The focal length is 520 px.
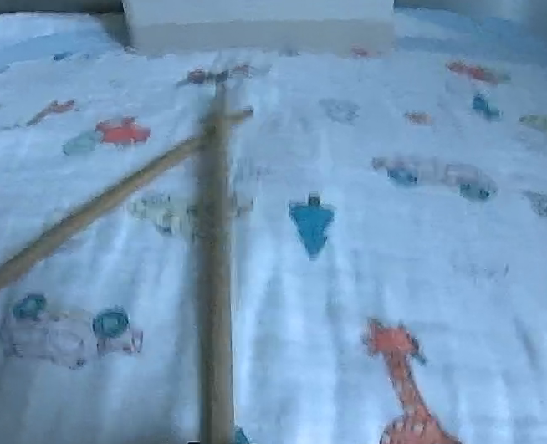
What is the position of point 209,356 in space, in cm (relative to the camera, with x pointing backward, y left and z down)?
(-14.7, 1.9, 4.0)

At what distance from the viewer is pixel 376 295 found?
6.54 inches

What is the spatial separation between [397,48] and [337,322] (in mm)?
264

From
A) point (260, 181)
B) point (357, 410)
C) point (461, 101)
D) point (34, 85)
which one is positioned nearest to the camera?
point (357, 410)

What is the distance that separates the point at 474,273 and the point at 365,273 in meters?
0.041

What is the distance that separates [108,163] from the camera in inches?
9.23

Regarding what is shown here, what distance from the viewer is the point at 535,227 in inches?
7.72

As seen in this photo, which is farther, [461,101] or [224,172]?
[461,101]

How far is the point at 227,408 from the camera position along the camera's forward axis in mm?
133

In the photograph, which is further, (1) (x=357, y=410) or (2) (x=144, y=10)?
(2) (x=144, y=10)

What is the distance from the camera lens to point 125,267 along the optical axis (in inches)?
7.04

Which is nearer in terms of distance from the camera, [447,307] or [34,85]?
[447,307]

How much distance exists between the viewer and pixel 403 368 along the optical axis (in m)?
0.144

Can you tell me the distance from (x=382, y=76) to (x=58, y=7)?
0.976 ft

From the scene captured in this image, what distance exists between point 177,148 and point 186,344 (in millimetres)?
115

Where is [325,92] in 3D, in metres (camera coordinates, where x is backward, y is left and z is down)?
(-0.287, -0.030, -0.075)

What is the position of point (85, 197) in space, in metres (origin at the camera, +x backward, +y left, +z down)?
(-0.214, 0.080, -0.013)

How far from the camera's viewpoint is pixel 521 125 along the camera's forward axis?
26.6cm

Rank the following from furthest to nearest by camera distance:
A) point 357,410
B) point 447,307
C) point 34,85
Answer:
point 34,85 → point 447,307 → point 357,410

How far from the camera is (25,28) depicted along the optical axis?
1.291 ft

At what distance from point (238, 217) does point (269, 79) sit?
0.443 ft

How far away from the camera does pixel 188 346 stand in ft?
0.493

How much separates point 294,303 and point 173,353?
0.042 meters
